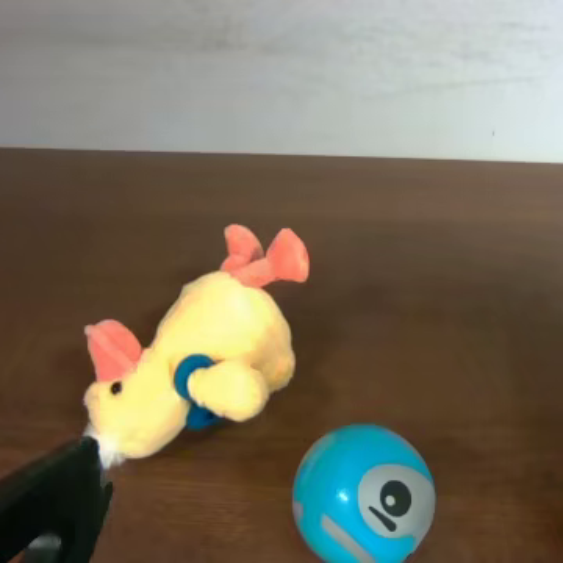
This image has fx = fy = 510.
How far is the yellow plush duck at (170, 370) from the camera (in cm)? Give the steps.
True span ≈ 13.3 cm
Opposite edges: (88, 429), (307, 274)
Apparent span = sqrt((307 - 88)^2 + (429 - 274)^2) = 268 px
Distance from the camera = focal length * true span / apparent span = 510 * 13.3 / 268 = 25.3 cm
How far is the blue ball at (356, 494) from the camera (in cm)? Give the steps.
True span ≈ 5.5 cm
Opposite edges: (293, 494), (433, 494)
Apparent span = 433 - 293 = 140 px
Distance from the camera = focal length * true span / apparent span = 510 * 5.5 / 140 = 20.0 cm
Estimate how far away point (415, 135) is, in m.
0.585
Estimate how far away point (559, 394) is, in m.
0.302
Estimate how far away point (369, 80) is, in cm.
55.3
